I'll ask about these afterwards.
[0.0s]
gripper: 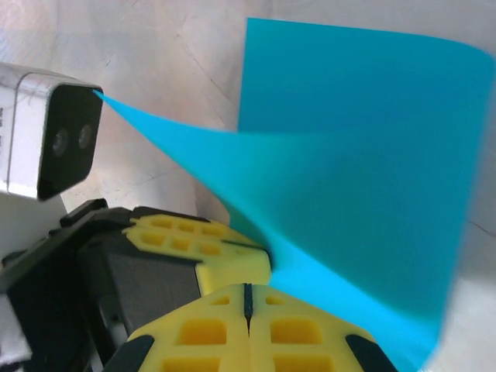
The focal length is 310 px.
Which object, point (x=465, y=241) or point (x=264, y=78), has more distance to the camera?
point (x=264, y=78)

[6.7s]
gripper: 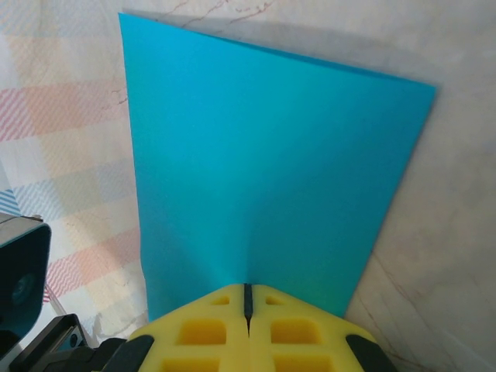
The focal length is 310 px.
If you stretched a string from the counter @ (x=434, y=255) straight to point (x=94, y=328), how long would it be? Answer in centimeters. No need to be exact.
38 cm

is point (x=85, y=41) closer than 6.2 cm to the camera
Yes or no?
no

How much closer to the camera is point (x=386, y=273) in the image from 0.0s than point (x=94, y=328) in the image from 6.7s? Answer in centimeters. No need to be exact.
24 cm

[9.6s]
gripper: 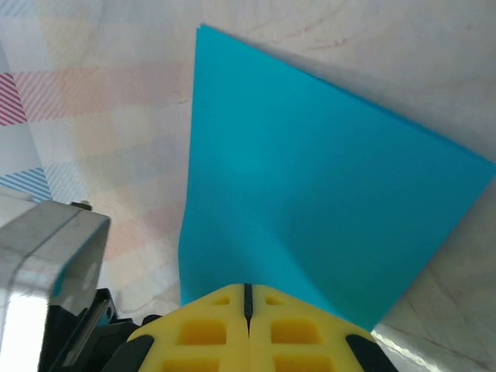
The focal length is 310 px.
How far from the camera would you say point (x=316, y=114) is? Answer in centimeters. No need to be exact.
8 cm

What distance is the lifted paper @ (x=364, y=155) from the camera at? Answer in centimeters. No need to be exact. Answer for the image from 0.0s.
9 cm

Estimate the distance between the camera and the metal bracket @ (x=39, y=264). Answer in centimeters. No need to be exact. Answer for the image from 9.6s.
8 cm

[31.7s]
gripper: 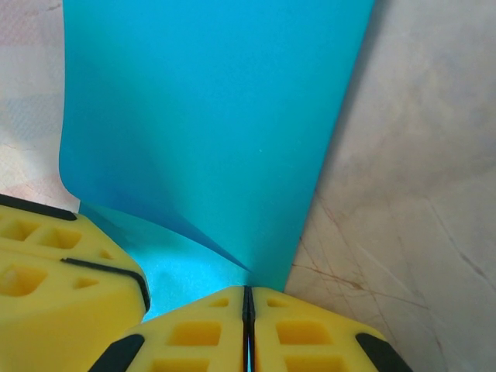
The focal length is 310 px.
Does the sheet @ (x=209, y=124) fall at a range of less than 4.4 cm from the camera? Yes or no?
no

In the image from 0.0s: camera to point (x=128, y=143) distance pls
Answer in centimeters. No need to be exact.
21 cm

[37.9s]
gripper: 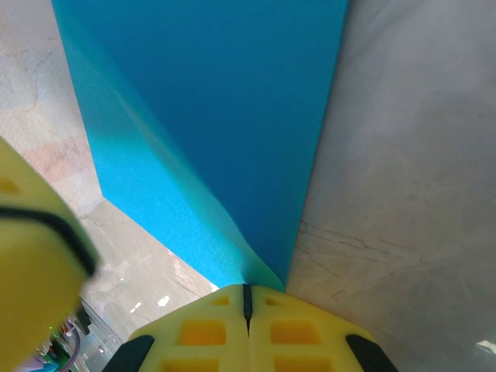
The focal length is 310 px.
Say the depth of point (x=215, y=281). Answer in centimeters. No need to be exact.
10 cm

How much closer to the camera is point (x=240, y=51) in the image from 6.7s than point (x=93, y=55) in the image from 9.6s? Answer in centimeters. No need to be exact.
12 cm

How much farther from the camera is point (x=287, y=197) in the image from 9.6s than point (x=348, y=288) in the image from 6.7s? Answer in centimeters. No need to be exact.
3 cm

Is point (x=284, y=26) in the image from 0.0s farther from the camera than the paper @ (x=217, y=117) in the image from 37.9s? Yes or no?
yes

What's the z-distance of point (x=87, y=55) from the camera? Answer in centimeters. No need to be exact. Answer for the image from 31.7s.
10 cm

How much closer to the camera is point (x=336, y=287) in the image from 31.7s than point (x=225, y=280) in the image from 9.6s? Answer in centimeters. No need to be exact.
7 cm

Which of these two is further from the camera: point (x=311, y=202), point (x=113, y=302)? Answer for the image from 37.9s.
point (x=113, y=302)

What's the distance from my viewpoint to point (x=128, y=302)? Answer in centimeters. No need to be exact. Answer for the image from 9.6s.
33 cm

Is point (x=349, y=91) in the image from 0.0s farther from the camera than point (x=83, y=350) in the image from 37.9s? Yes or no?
no

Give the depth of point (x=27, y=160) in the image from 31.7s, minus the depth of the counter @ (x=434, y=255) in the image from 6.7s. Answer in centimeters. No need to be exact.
11 cm

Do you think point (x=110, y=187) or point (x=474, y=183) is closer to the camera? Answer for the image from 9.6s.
point (x=474, y=183)

